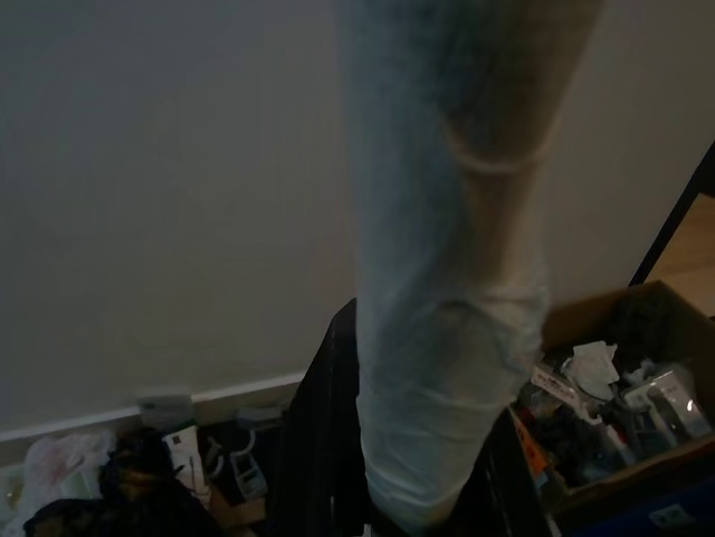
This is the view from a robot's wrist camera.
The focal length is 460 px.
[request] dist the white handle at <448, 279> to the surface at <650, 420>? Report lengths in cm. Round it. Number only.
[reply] 81
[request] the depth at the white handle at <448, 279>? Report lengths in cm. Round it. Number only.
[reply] 5
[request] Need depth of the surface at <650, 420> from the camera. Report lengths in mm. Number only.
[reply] 694
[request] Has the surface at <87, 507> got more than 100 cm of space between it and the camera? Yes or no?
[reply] no
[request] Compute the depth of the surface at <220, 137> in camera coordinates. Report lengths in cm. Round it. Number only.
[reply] 44
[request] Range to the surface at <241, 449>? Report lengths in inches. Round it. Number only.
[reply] 29
